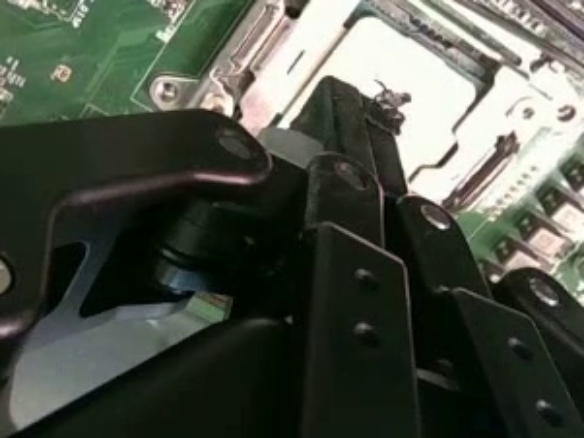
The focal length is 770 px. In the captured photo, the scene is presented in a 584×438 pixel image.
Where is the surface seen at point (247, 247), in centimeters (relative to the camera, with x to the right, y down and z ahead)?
(-0.6, 0.4, 11.1)

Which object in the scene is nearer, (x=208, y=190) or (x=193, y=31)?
(x=208, y=190)

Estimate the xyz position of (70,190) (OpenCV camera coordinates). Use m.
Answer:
(-0.025, -0.003, 0.087)

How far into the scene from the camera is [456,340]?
96 mm

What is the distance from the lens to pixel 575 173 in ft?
0.73

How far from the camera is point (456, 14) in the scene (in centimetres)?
19.2

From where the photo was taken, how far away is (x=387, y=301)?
0.301 feet

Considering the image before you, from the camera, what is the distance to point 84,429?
6.8 cm

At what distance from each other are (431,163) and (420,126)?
13 mm

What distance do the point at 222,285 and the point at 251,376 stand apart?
3.1 centimetres

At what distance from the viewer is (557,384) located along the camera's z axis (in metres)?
0.09

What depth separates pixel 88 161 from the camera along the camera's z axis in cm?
9.2

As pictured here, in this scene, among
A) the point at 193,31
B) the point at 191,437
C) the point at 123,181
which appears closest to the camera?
the point at 191,437

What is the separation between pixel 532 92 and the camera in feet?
0.66

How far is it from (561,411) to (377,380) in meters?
0.02

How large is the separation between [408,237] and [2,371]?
0.212 ft

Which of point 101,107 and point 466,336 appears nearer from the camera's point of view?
point 466,336

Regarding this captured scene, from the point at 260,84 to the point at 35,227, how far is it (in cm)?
12.4

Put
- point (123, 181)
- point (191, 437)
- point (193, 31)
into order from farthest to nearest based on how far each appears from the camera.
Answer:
point (193, 31) > point (123, 181) > point (191, 437)

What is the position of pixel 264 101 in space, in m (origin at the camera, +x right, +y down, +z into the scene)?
(-0.007, -0.031, 0.199)

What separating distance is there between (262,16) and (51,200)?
0.12m

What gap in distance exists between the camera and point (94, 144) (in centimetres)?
9.6
